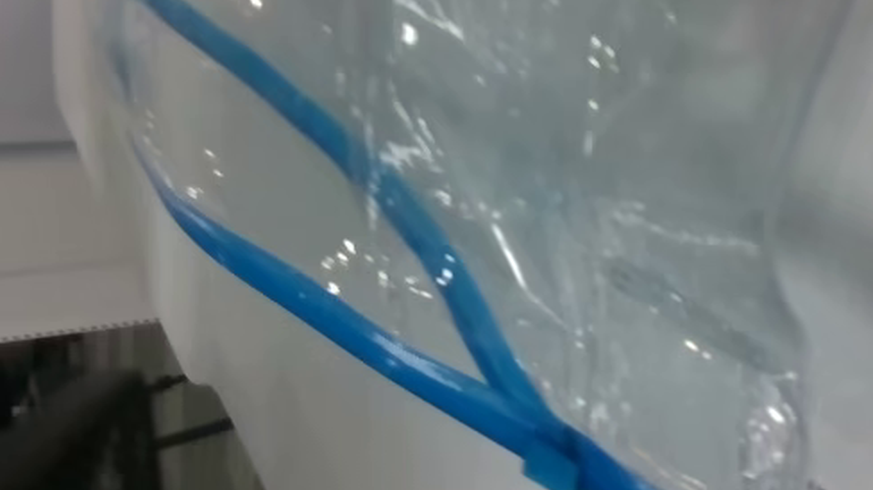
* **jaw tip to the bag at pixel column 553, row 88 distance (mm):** 128
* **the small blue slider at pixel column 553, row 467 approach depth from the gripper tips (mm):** 46
